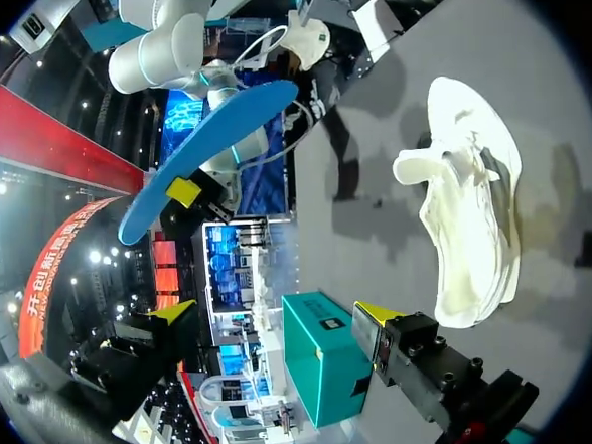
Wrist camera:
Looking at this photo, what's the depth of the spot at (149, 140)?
514.7 centimetres
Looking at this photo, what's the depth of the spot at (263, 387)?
453.8 centimetres
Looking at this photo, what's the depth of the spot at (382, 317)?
7.5 centimetres
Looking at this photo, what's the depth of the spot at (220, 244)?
580.7 centimetres
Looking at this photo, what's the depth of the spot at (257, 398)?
425.6 centimetres
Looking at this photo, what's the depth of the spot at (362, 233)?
49.1 centimetres
